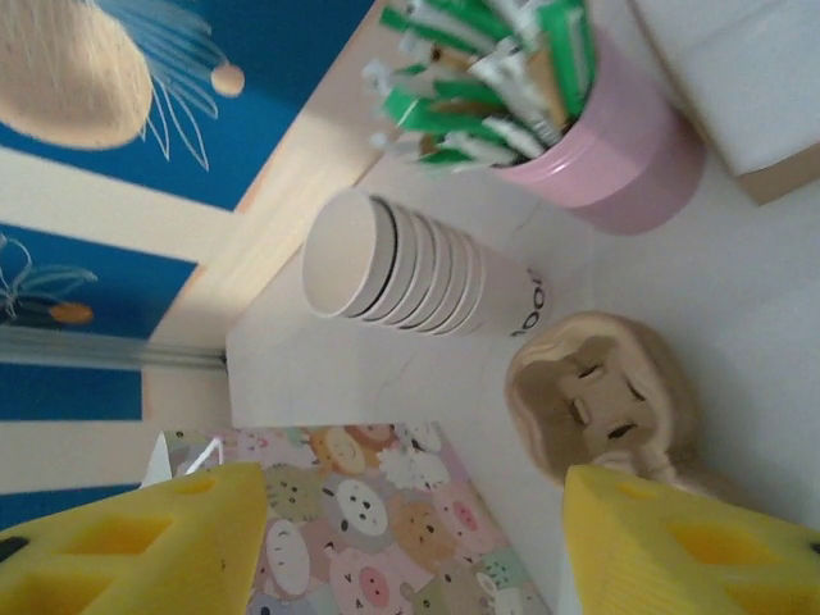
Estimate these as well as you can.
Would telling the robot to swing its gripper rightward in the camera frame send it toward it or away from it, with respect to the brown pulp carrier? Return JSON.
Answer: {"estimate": "toward it"}
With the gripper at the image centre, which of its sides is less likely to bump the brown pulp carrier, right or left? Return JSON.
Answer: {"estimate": "left"}
